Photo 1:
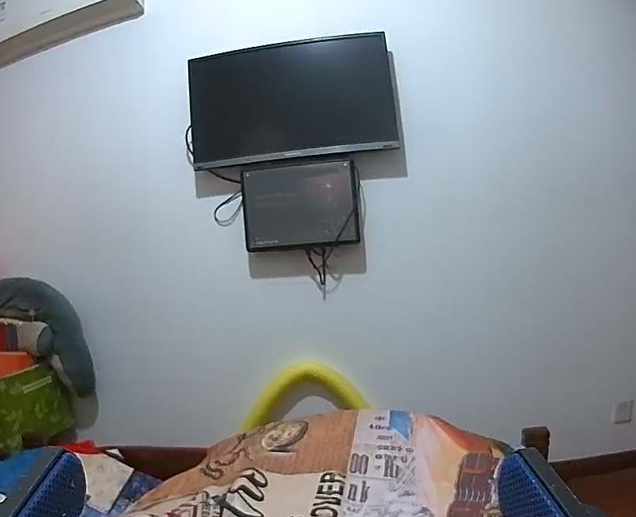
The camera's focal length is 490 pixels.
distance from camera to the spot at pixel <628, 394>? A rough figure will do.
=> 1.6 metres
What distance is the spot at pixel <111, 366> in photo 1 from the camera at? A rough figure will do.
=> 1.8 metres
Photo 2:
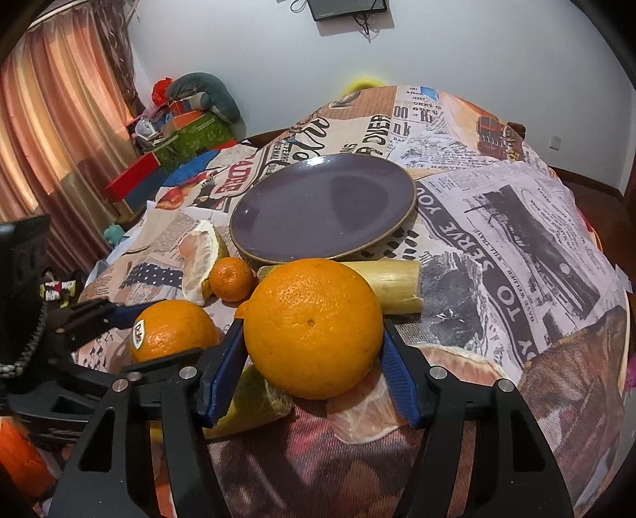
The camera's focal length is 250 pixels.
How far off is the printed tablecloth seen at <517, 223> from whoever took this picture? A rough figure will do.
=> 0.2 metres
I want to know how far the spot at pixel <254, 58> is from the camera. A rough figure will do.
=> 1.1 metres
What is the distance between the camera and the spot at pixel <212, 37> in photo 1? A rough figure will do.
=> 1.8 metres
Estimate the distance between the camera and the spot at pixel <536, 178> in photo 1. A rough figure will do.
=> 1.6 metres
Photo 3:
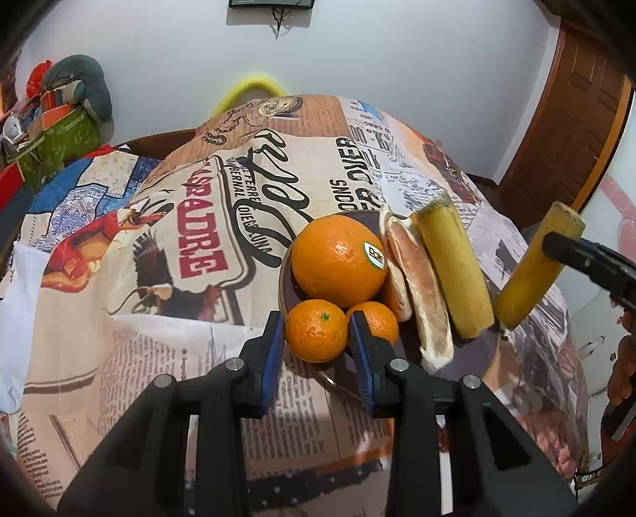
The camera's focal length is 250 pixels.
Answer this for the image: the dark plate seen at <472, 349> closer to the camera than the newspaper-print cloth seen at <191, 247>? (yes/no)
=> yes
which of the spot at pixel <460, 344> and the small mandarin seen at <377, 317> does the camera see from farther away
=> the spot at pixel <460, 344>
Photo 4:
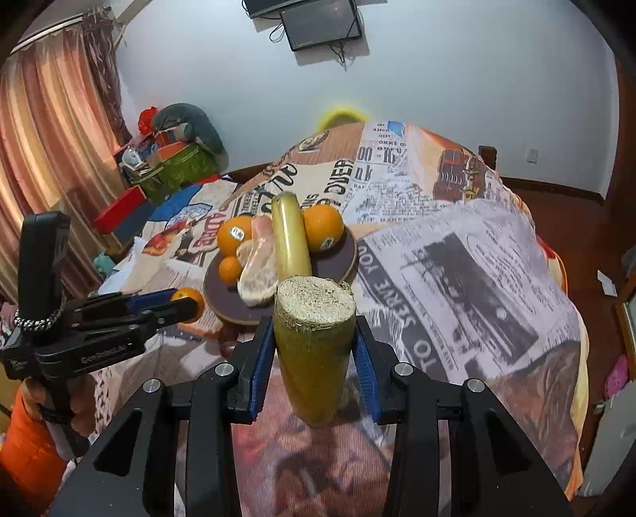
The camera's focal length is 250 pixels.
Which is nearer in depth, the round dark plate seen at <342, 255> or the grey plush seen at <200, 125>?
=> the round dark plate
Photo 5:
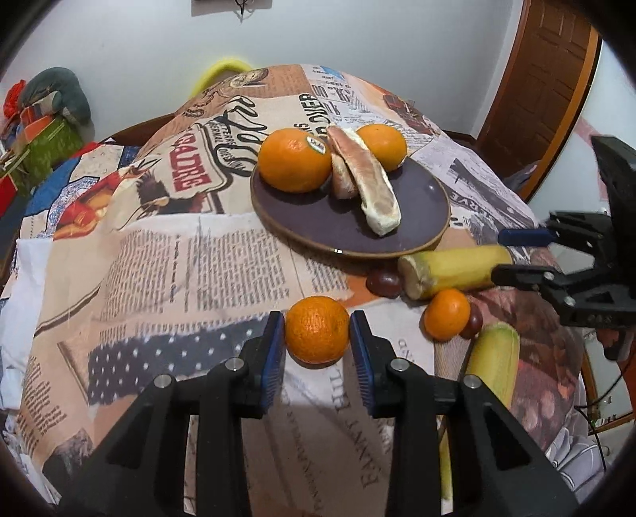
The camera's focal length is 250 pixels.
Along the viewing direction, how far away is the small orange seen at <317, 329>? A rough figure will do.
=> 0.1 metres
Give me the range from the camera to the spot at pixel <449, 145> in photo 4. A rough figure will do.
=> 0.5 metres
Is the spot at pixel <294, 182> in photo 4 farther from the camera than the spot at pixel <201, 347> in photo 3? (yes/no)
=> yes
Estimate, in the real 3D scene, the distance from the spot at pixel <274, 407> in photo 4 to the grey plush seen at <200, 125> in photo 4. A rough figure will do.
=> 1.7 metres
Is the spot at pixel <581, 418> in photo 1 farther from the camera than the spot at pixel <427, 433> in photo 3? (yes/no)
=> yes
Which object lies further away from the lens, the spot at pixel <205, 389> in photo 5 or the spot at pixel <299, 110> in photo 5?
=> the spot at pixel <299, 110> in photo 5
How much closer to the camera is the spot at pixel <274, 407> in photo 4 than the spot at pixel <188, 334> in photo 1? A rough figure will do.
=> 1.6 metres
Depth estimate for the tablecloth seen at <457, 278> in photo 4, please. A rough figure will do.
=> 0.2 metres
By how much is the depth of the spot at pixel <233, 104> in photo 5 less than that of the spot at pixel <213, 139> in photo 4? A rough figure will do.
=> 1.1 metres
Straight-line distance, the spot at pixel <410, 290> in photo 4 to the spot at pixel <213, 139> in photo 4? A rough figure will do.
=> 1.7 metres
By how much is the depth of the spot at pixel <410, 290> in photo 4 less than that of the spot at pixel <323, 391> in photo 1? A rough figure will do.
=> 1.5 metres
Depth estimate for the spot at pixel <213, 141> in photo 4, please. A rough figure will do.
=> 1.5 metres
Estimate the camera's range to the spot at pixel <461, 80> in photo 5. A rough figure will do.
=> 1.3 metres
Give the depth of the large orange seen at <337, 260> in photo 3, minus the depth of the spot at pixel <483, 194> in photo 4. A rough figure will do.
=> -0.2 metres
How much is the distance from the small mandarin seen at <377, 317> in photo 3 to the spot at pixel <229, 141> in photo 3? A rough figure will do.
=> 0.4 metres
